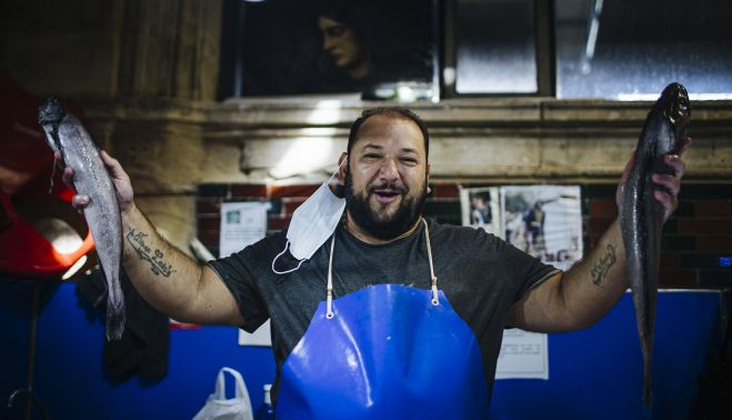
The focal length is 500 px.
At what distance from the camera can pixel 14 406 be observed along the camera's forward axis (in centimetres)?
271

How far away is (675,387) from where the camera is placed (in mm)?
2518

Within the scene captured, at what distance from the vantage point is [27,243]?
8.54 feet

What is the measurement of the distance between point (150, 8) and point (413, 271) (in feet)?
9.02

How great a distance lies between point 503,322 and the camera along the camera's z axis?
177 cm

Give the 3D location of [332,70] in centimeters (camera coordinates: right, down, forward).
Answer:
(-24, -99, 350)

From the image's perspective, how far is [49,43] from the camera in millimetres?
3400

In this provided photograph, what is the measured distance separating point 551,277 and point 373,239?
652 mm

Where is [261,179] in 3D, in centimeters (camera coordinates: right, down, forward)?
(-68, -20, 322)

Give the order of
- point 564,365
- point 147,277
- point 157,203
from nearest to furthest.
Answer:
point 147,277, point 564,365, point 157,203

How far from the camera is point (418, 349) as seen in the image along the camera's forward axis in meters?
1.63

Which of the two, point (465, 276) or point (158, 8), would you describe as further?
point (158, 8)

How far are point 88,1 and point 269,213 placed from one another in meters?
1.98

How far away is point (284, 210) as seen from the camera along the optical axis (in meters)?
3.12

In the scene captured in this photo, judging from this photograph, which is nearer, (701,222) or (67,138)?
(67,138)

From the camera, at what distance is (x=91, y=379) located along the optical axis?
2738 mm

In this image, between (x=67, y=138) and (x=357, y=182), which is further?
(x=357, y=182)

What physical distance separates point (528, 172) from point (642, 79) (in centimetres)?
110

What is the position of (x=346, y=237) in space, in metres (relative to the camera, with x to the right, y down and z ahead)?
(-0.08, 0.10, 1.90)

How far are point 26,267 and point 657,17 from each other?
4.19m

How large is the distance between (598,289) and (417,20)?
251 cm

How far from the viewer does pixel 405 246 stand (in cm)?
184

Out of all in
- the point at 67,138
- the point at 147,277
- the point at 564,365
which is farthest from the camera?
the point at 564,365
